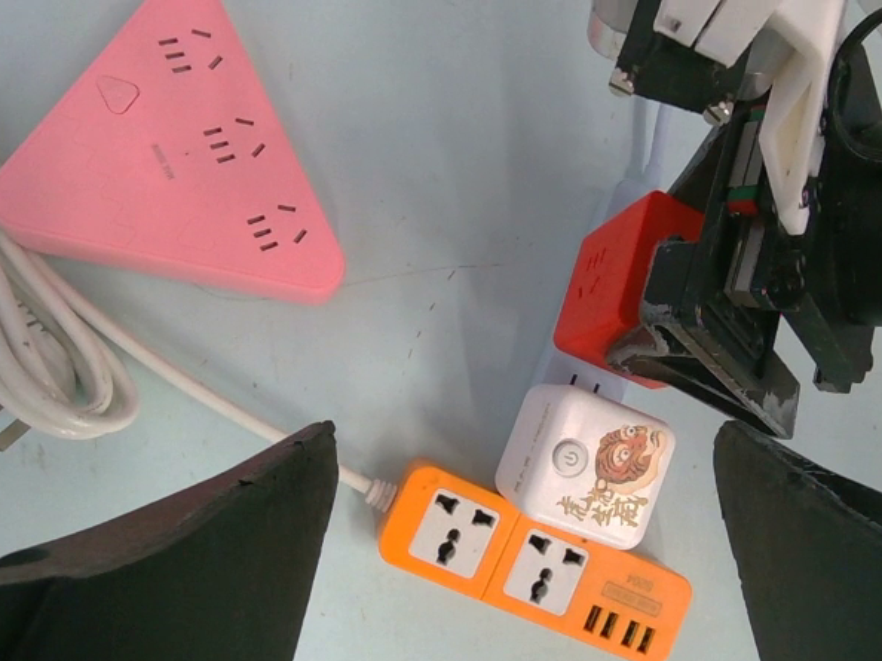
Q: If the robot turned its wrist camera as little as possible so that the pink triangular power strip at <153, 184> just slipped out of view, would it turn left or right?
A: Right.
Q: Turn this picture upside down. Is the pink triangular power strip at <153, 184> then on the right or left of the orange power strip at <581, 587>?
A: Right.
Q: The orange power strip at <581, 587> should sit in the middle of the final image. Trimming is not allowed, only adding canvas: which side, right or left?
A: Right.
